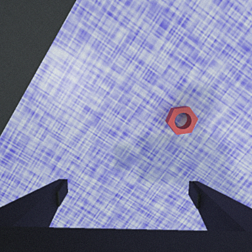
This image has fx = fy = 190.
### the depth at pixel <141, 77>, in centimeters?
~23.9 cm

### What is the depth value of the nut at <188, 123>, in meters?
~0.241 m

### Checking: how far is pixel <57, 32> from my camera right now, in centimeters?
~22.8 cm

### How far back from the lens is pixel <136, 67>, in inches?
~9.3 in

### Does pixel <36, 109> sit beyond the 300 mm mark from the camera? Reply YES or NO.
NO

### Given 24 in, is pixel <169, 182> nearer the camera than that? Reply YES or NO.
YES

